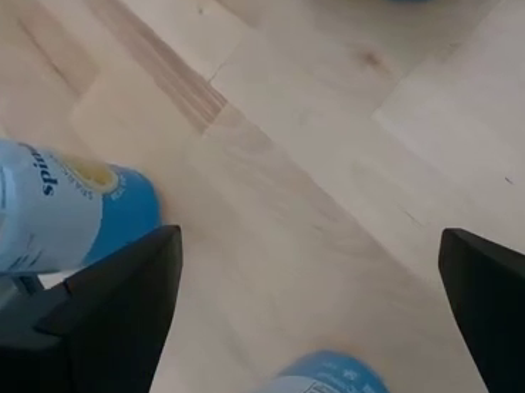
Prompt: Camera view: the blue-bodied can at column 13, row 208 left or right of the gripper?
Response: left

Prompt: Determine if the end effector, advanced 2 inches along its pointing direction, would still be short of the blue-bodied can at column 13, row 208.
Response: yes

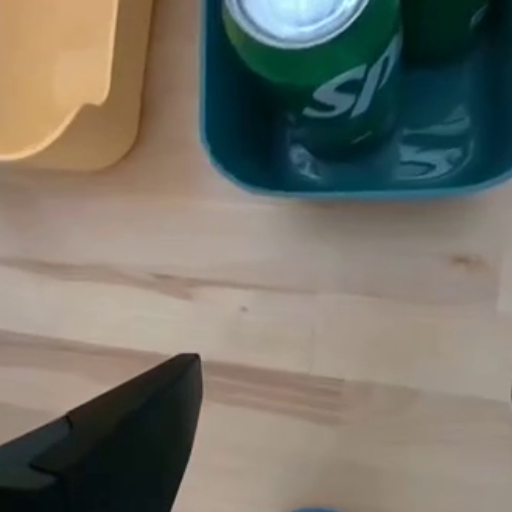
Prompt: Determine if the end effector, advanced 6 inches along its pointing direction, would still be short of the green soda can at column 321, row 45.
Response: no

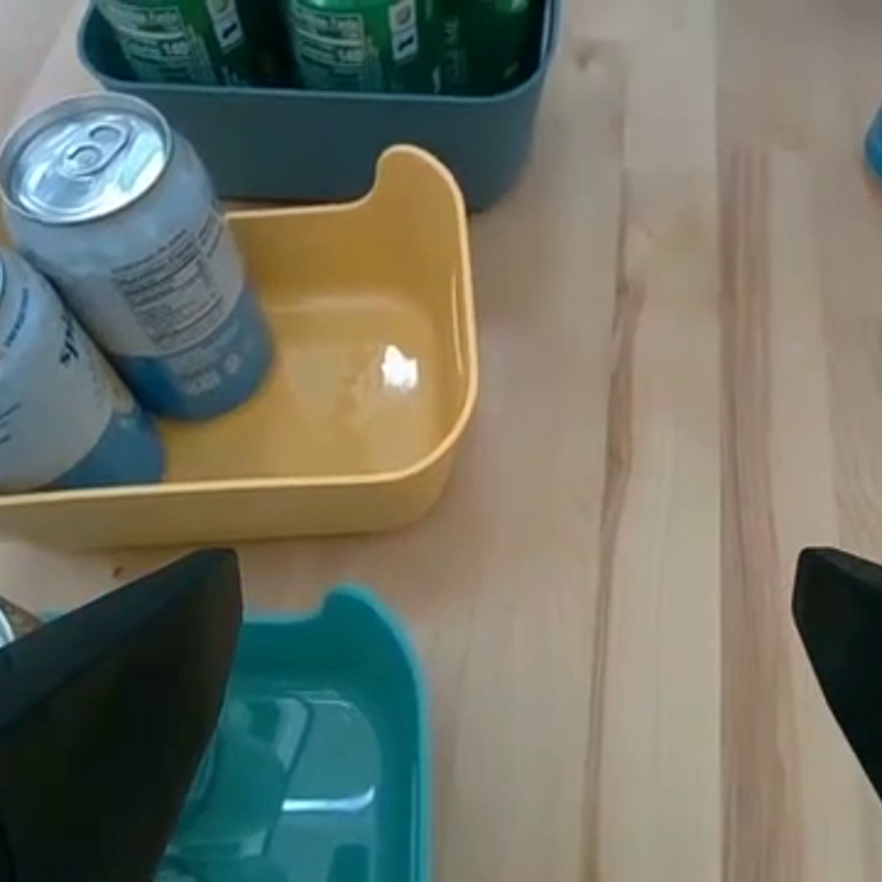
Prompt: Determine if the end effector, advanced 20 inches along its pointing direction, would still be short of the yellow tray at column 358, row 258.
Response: no

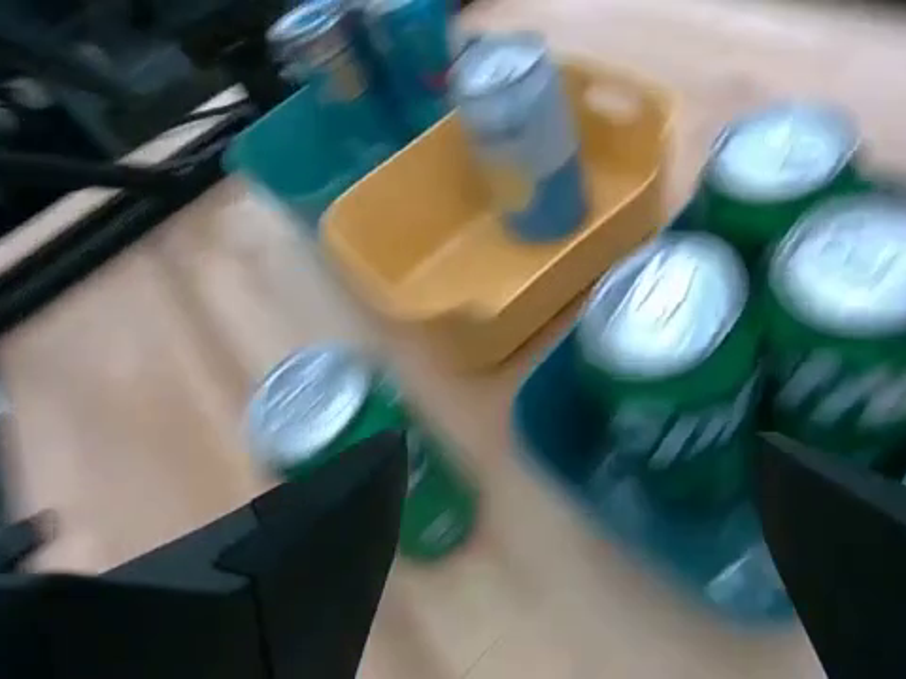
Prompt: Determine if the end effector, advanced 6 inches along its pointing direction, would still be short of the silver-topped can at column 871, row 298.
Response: no

